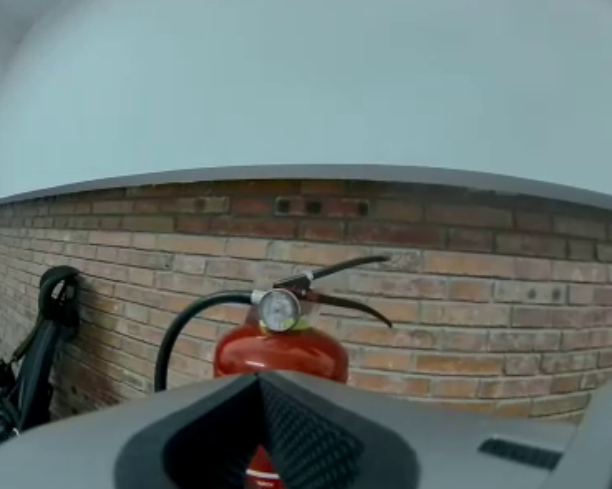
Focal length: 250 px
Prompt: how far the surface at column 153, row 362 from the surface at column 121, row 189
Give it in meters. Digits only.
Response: 0.606

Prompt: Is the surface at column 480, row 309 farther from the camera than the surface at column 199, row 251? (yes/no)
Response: No

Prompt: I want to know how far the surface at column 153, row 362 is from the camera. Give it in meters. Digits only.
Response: 0.640

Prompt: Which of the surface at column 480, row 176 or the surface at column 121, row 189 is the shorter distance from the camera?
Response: surface at column 480, row 176

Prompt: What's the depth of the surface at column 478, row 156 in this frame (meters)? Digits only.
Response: 0.447

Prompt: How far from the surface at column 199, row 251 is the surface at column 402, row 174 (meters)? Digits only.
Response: 0.544

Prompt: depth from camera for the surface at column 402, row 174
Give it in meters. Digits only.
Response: 0.515

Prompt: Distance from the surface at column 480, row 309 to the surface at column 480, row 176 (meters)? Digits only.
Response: 0.307

